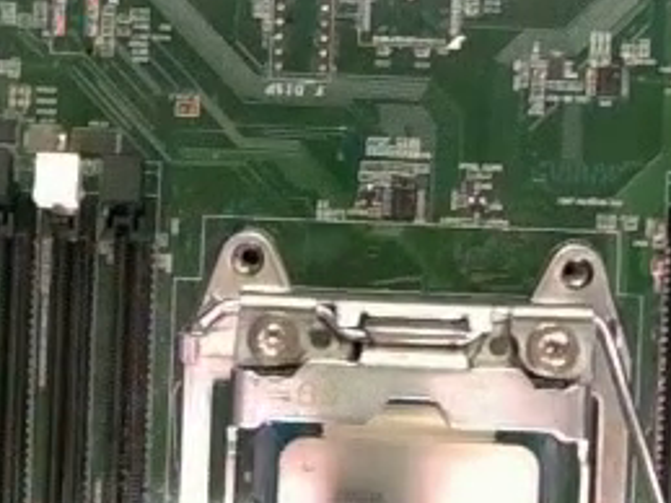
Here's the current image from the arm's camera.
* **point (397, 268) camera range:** 17.7 cm
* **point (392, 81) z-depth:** 17.5 cm
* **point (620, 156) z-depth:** 17.8 cm
